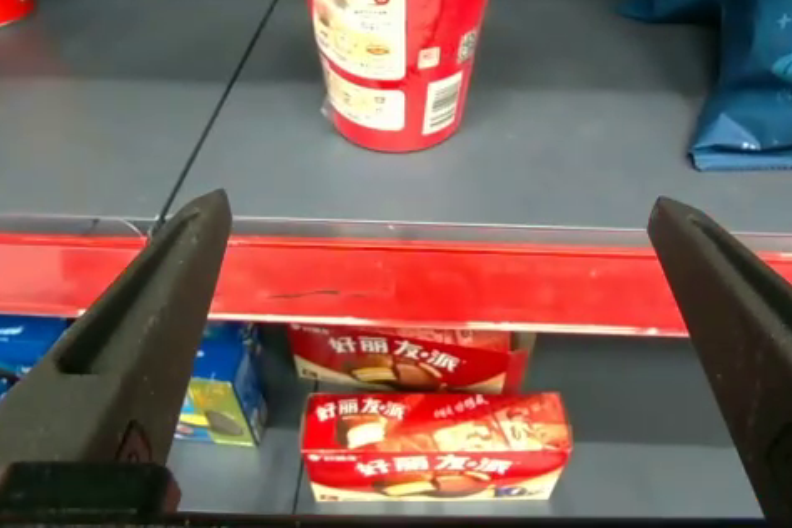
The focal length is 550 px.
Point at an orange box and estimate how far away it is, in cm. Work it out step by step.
Location: (395, 445)
Opposite edges: (301, 446), (572, 446)
Span in the image = 572 - 301 = 271 px
Actual span ≈ 25.3 cm
Depth = focal length * actual span / span in the image = 550 * 25.3 / 271 = 51.3 cm
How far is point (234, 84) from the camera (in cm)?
33.8
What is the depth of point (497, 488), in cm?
54.9
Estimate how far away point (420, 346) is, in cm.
58.8
